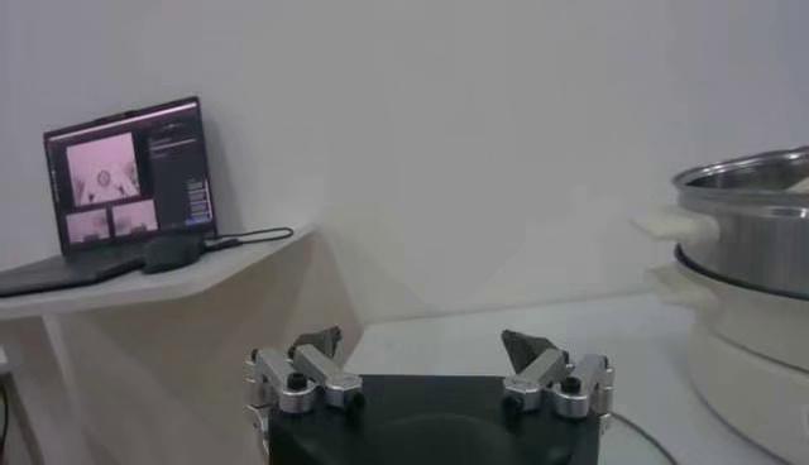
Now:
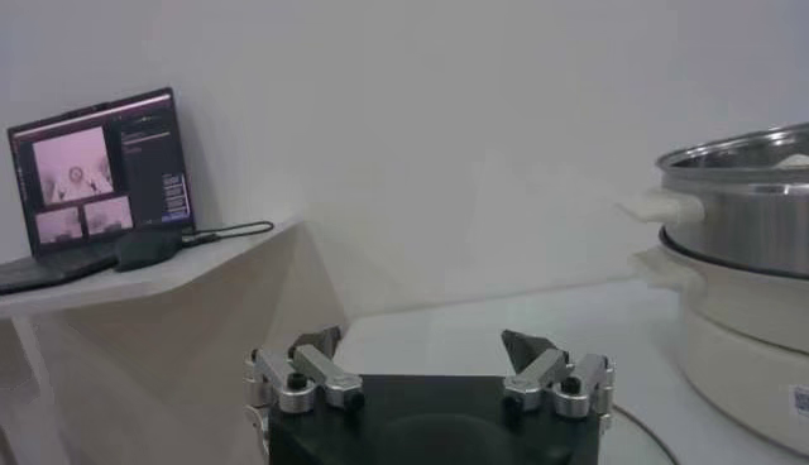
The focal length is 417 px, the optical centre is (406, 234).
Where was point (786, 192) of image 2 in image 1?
[803, 216]
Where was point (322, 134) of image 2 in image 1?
[342, 143]
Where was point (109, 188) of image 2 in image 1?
[135, 192]
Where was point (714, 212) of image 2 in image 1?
[730, 233]
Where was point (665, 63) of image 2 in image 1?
[684, 79]
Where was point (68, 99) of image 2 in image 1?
[100, 105]
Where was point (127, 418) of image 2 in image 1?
[145, 415]
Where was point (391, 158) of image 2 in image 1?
[408, 168]
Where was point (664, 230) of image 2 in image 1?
[679, 248]
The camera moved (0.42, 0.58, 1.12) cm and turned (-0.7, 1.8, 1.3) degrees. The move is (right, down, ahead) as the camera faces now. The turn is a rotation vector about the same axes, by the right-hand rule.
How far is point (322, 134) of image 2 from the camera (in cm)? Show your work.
Match in image 1: (342, 143)
Lens distortion: small
Without the rotation = (342, 143) rotated by (0.7, -1.8, -1.3) degrees = (326, 139)
Shift in y = 139 - 134 = 5 px, too small to triangulate
Depth by eye ≈ 71.1 cm
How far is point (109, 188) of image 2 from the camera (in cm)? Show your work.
Match in image 1: (135, 192)
Lens distortion: small
Without the rotation = (135, 192) rotated by (0.7, -1.8, -1.3) degrees = (115, 192)
Shift in x = 115 - 109 = 6 px, too small to triangulate
Depth by eye ≈ 75.6 cm
